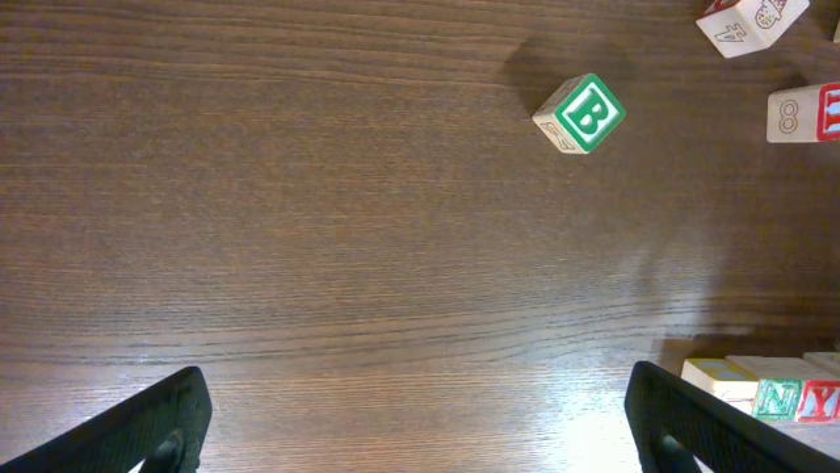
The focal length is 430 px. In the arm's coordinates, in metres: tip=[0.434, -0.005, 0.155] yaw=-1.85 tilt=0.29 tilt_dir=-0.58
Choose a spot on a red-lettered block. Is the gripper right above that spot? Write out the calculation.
Red-lettered block: pixel (818, 411)
Where the gripper would land: (394, 245)
Gap right in the image ≈ 0.274 m
Gap up in the image ≈ -0.106 m
Image right, in the arm's axes = (cos(yaw), sin(yaw)) = (cos(-1.85), sin(-1.85)) = (-0.276, -0.961)
Image up, in the arm's axes = (-sin(yaw), cos(yaw)) = (0.961, -0.276)
Move = gap right · image right + gap up · image up = 0.274 · (-0.276, -0.961) + (-0.106) · (0.961, -0.276) = (-0.177, -0.234) m
Goal = tip + move = (0.434, -0.005) + (-0.177, -0.234) = (0.257, -0.239) m
Length of the move = √((-0.177)² + (-0.234)²) = 0.293 m
Lined up (within 0.02 m)? 0.293 ≥ 0.02, so no
